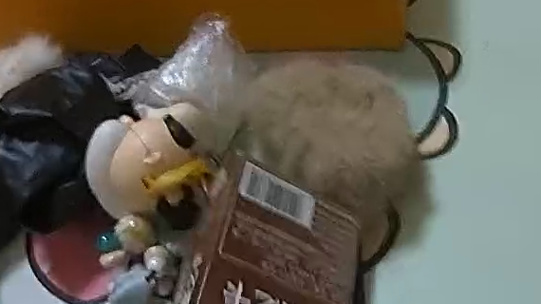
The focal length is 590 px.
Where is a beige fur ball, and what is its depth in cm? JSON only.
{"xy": [324, 123], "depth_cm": 16.4}
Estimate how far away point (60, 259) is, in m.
0.190
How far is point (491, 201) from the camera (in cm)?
17.6
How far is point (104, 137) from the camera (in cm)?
16.4
